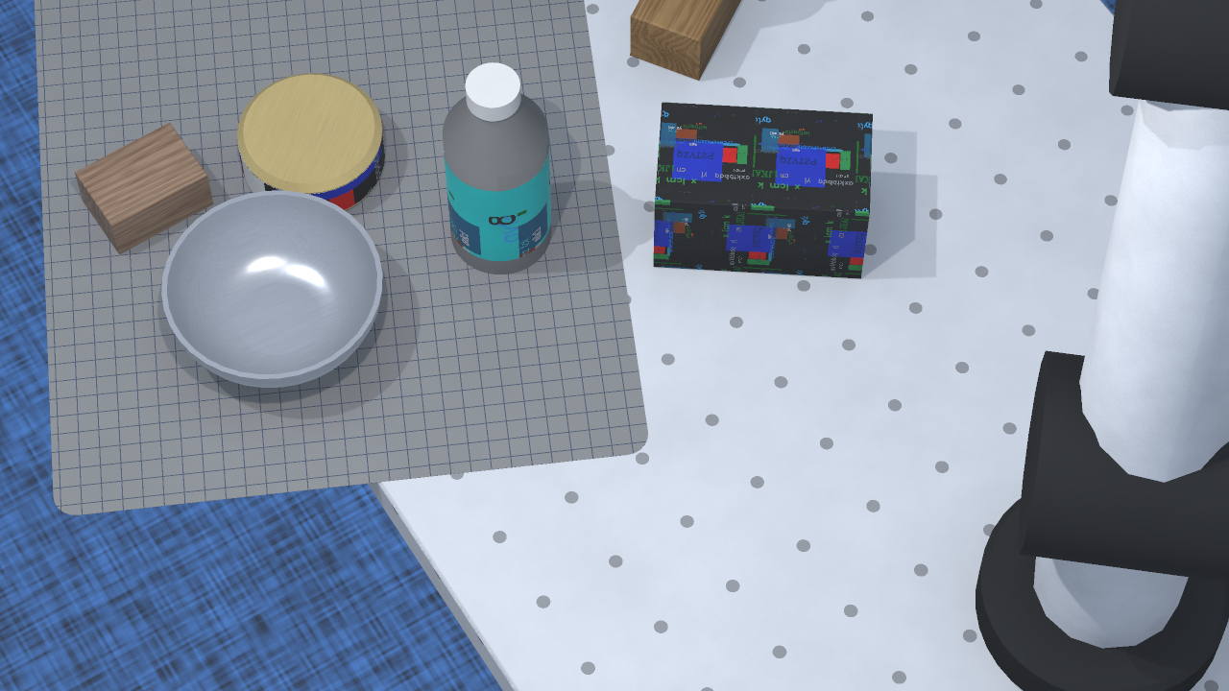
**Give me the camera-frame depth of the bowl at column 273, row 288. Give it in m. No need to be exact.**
1.8 m

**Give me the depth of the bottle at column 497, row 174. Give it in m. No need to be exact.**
1.7 m

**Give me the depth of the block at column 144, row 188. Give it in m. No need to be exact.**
1.8 m

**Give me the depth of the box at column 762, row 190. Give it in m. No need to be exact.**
1.7 m

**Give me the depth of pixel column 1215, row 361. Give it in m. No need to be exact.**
1.4 m

